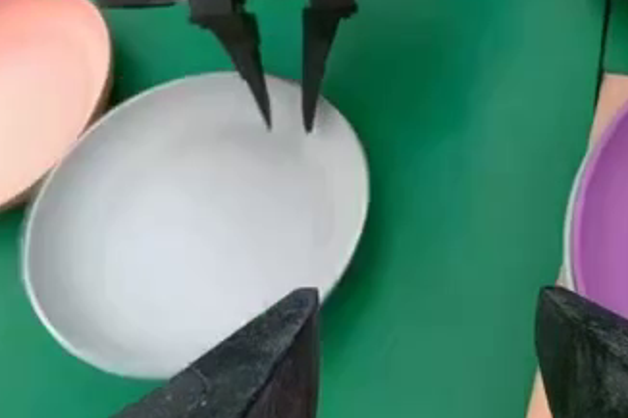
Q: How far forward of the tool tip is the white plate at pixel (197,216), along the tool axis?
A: 255 mm
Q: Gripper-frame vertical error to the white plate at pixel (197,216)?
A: 72 mm down
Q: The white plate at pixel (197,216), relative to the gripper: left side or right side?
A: left
